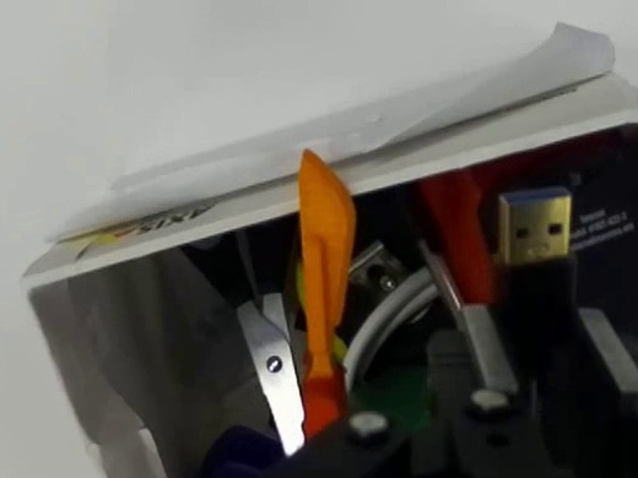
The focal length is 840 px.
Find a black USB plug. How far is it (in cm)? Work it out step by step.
Pixel: (534, 234)
Edge pixels: (536, 189), (536, 370)
Apparent span = 370 - 189 = 181 px
Physical span ≈ 3.5 cm
Depth = focal length × physical span / apparent span = 840 × 3.5 / 181 = 16.2 cm
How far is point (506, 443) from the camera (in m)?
0.11
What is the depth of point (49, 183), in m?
0.33
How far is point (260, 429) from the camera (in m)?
0.32
